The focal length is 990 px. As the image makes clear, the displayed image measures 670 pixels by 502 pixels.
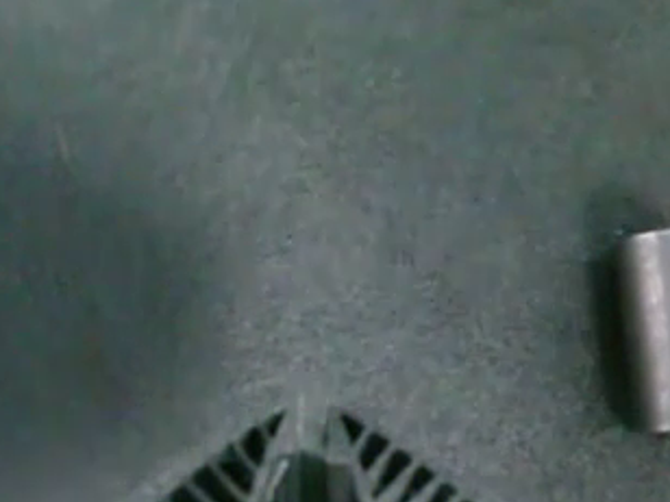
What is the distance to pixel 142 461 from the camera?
0.159 meters

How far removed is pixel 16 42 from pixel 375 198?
6.7cm

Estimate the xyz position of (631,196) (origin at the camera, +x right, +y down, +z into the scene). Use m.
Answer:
(0.056, -0.010, 0.184)

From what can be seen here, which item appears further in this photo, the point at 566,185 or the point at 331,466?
the point at 566,185

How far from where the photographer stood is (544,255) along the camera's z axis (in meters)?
0.179

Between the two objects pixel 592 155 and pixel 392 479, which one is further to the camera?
pixel 592 155

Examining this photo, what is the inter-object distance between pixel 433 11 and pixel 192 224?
0.060m

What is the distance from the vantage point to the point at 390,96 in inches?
7.12

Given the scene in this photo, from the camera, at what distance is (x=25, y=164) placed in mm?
170

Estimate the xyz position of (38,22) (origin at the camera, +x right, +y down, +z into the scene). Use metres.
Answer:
(-0.051, -0.039, 0.178)

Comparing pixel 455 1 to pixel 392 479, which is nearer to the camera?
pixel 392 479

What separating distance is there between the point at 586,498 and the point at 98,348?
3.41 inches

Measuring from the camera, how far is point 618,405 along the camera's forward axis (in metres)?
0.174

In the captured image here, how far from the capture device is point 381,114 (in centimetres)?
18.0

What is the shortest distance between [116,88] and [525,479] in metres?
0.098

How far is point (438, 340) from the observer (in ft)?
0.565

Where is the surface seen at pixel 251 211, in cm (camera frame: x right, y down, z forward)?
(-1.5, -0.7, 17.4)

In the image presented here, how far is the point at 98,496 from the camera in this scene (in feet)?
0.514

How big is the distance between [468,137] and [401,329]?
0.124 feet

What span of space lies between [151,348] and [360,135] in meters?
0.052

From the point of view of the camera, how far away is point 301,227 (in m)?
0.174
